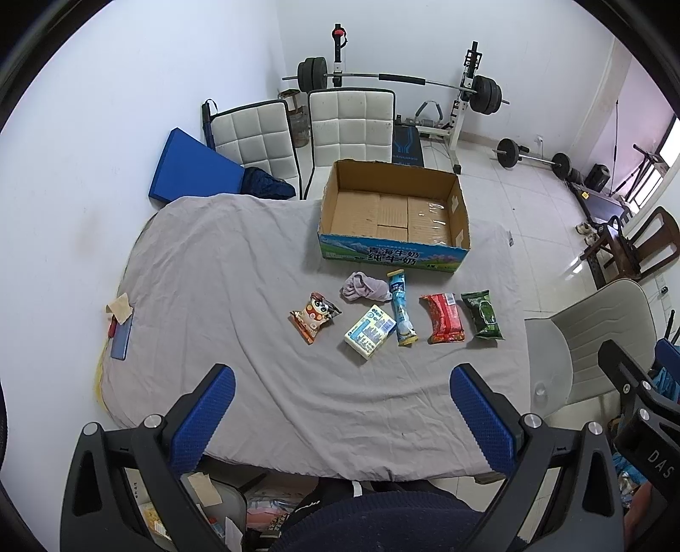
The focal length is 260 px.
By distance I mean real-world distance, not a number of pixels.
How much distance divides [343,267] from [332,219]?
136 millimetres

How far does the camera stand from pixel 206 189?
0.85 m

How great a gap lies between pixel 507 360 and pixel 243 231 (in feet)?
2.32

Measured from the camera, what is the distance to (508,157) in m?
1.73

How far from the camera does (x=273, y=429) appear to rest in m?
0.42

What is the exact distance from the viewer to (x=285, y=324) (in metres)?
0.52

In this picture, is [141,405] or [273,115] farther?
[273,115]

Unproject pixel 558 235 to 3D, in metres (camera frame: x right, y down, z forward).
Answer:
(1.677, -0.398, 1.496)

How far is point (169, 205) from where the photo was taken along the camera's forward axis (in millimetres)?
671

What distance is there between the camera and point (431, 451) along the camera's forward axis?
0.39m

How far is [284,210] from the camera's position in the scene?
66.8cm

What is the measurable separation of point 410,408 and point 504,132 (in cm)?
255.9

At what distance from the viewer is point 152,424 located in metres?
0.07

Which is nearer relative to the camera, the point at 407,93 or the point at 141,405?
the point at 141,405

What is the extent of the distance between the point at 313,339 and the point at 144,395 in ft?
1.39

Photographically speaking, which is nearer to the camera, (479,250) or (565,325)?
(479,250)

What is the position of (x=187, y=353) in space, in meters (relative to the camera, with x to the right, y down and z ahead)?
(-0.341, 0.145, 0.483)
